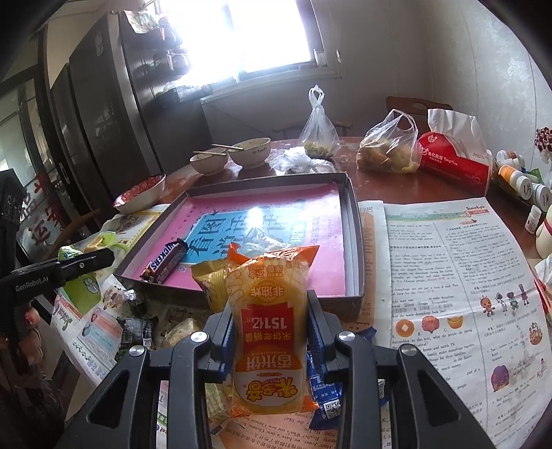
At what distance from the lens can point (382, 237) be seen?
236 millimetres

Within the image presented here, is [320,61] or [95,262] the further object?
[320,61]

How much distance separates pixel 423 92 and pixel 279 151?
1.13 metres

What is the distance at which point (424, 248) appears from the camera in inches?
8.31

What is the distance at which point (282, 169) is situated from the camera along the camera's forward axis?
0.42 metres

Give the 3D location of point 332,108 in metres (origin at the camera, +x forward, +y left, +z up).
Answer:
(1.067, -0.358, 0.807)

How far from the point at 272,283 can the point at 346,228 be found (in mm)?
176

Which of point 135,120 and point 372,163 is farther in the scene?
point 135,120

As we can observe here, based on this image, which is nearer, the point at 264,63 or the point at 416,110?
the point at 416,110

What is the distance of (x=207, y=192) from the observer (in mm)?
385

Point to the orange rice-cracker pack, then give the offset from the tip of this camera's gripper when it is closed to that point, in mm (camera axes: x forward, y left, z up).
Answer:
(267, 332), offset (-35, 4, -6)

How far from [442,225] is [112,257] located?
40.5 cm

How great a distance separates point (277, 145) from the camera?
2.163 feet

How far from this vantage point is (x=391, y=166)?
14.19 inches

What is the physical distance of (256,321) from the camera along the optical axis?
0.10m

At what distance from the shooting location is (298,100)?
1.08 meters

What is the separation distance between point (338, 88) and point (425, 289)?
127.1 centimetres

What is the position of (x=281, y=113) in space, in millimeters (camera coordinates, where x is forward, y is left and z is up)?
(1165, -48, 808)
